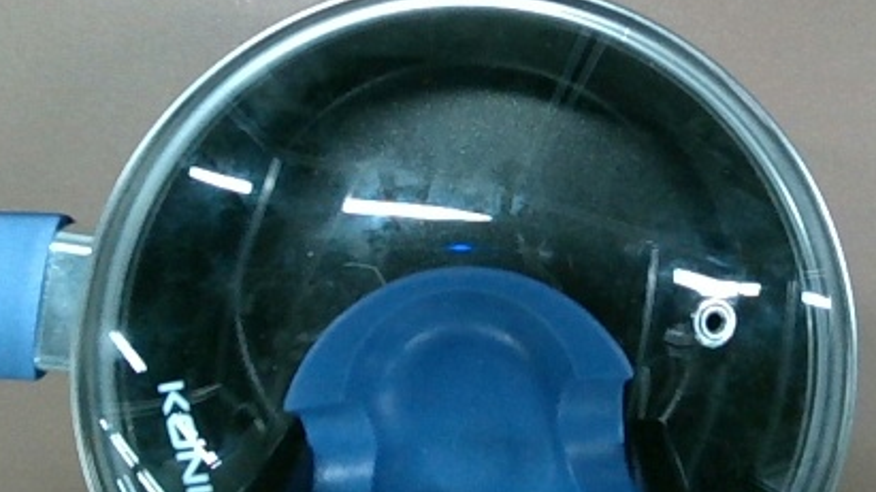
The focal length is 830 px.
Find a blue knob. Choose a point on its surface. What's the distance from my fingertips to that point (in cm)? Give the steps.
Where the fingertips would meet: pixel (476, 457), depth ≈ 16.4 cm
Blue knob: pixel (461, 446), depth ≈ 14.0 cm
Forward = object depth - fingertip depth = 14.0 - 16.4 = -2.4 cm
Right of the fingertips ≈ -0.1 cm
Down from the fingertips ≈ -1.1 cm
Total distance = sqrt(forward^2 + right^2 + down^2) = sqrt((-2.4)^2 + (-0.1)^2 + (-1.1)^2) = 2.6 cm
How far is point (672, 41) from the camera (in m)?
0.193
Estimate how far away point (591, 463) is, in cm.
13.9
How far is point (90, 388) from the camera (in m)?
0.183
